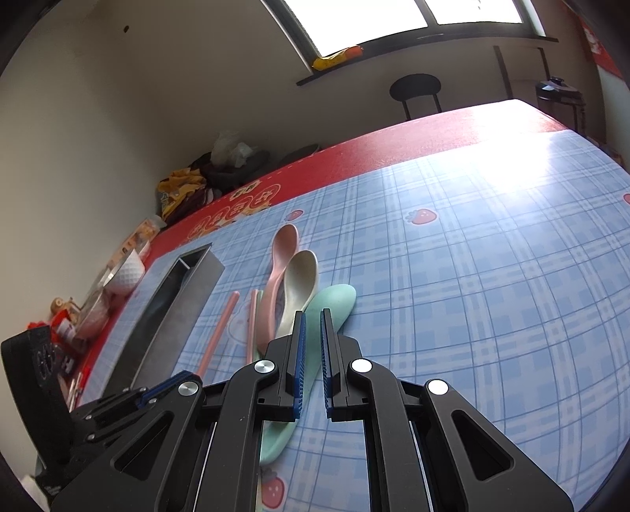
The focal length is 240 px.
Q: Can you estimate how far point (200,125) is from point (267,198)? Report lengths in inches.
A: Approx. 45 inches
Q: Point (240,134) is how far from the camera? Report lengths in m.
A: Approx. 1.07 metres
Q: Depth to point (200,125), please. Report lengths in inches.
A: Approx. 46 inches
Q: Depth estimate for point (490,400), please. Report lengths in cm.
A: Approx. 9 centimetres
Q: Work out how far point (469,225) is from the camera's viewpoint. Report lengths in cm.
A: Approx. 17 centimetres
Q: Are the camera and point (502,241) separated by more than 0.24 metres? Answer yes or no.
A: No
